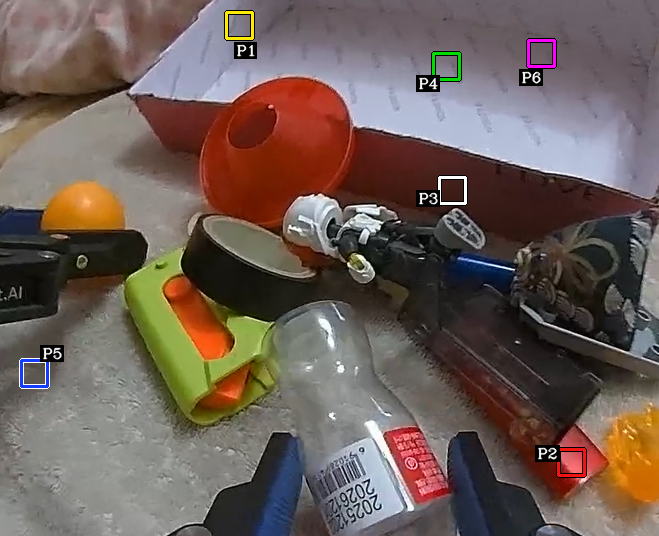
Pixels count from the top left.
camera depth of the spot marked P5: 6.3 inches.
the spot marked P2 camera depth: 4.5 inches.
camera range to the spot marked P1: 12.6 inches.
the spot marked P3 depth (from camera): 7.8 inches.
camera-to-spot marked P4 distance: 10.8 inches.
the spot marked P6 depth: 10.5 inches.
